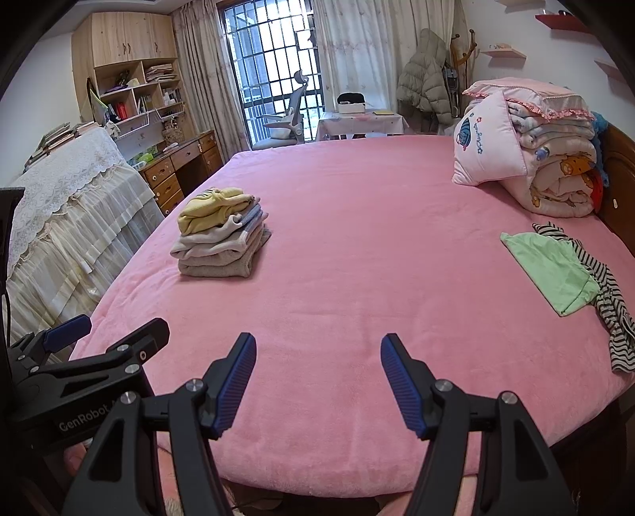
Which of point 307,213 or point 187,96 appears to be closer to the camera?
point 307,213

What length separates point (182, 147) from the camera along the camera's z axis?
5.561 feet

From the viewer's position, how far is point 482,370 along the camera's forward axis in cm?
31.8

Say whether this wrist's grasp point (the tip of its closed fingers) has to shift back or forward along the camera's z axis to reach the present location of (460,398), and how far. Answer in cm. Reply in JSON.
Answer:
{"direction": "back", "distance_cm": 5.8}

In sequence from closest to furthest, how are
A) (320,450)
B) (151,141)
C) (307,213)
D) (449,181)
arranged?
(320,450)
(307,213)
(449,181)
(151,141)

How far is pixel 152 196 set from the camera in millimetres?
1300

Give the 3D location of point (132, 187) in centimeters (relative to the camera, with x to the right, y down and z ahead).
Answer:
(-117.0, -53.9, 112.4)

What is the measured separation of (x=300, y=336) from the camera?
1.419ft

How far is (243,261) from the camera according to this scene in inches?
22.89

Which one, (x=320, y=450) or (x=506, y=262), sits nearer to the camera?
(x=320, y=450)

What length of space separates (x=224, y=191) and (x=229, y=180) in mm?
602

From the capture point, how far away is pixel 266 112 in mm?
2283

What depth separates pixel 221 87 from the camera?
1.823 meters

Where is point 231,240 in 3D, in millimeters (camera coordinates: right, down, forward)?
(-205, -76, 542)

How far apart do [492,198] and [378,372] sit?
820 millimetres

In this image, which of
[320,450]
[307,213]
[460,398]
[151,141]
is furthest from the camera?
[151,141]

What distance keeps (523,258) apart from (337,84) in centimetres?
233.1

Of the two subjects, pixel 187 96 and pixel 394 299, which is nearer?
pixel 394 299

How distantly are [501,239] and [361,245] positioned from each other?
42.4cm

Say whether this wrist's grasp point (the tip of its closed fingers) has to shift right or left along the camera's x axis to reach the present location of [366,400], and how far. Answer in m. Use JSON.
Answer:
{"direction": "right", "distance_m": 0.073}

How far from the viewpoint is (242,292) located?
0.538 metres

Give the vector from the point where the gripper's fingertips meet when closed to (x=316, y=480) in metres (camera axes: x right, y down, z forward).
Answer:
(-0.003, 0.248, 0.113)

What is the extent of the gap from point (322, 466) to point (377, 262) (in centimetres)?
43.9

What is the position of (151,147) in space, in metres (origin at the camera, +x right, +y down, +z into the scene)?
(-1.721, -1.300, 1.819)

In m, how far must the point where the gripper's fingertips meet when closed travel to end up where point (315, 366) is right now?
0.281

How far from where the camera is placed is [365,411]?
31.6 cm

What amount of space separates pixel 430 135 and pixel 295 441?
179.4 cm
